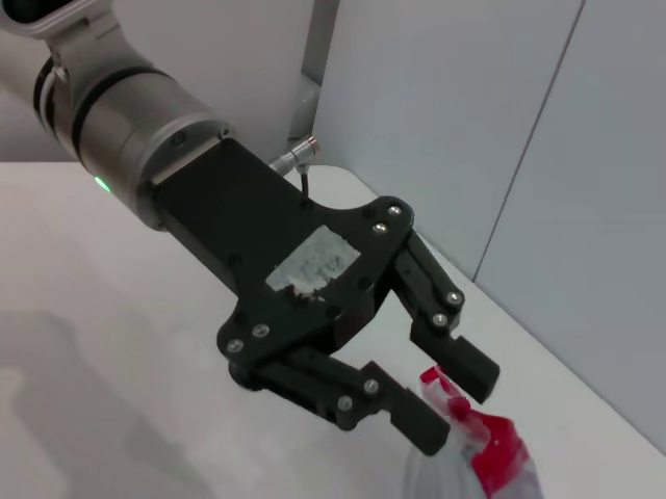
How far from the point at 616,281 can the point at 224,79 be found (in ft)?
1.74

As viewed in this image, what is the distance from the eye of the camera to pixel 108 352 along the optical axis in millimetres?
441

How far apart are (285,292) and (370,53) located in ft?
1.93

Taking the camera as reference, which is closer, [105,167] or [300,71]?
[105,167]

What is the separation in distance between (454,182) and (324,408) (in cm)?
46.9

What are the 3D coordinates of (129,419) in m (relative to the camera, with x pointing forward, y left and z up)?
(0.395, 0.131, -0.105)

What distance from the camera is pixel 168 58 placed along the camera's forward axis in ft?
2.41

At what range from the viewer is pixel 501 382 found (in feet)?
1.68

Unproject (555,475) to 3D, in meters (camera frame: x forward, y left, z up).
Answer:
(0.436, -0.147, -0.154)

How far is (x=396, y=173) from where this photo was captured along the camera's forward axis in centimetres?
73.4

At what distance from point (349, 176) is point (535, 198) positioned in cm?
29.9

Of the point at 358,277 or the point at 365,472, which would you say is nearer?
the point at 358,277

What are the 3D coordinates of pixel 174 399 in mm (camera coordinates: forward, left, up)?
(417, 109, -98)

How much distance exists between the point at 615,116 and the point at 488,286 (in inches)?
8.03

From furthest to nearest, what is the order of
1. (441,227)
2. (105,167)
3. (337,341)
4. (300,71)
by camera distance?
(300,71)
(441,227)
(105,167)
(337,341)

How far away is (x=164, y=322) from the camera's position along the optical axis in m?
0.48

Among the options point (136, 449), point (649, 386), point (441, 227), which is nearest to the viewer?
point (136, 449)

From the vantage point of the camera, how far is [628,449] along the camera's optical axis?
475 mm

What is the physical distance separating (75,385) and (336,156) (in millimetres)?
516

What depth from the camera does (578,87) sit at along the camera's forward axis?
51.2 cm

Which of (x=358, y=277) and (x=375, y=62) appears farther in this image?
(x=375, y=62)

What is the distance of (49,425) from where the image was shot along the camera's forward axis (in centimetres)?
37.9

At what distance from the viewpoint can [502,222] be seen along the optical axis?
59.8 centimetres
